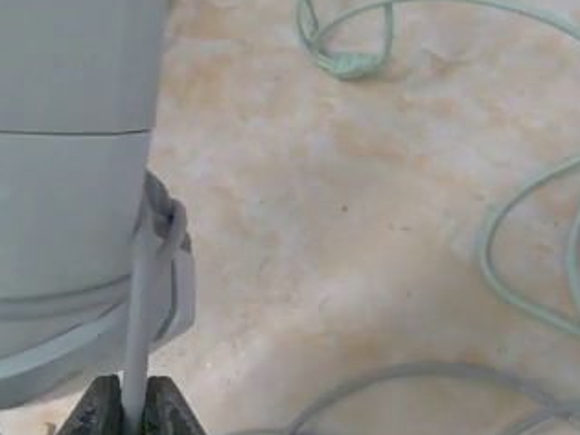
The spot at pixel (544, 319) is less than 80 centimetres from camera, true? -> yep
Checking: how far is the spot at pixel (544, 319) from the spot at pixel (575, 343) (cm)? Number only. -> 1.6
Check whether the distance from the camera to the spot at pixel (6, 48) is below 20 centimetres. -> yep
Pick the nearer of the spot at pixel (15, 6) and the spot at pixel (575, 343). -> spot at pixel (15, 6)
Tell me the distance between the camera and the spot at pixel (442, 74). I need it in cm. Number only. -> 42.6
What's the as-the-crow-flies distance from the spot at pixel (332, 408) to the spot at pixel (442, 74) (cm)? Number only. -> 17.9
